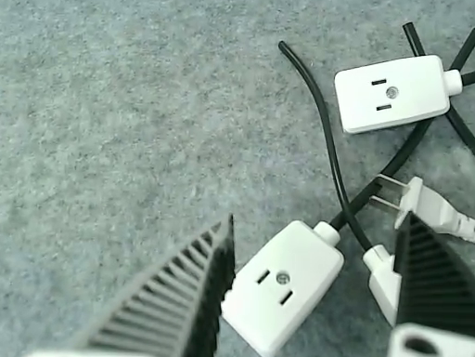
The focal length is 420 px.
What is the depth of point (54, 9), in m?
0.277
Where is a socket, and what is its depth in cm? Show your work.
Location: (282, 287)
Edge pixels: (239, 334), (329, 225)
Span in pixels = √((329 − 239)² + (334 − 225)²) = 141 px
Real span ≈ 5.7 cm
Depth = focal length × real span / span in pixels = 420 × 5.7 / 141 = 17.0 cm
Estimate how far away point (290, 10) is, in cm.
25.5
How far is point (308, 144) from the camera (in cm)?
21.4
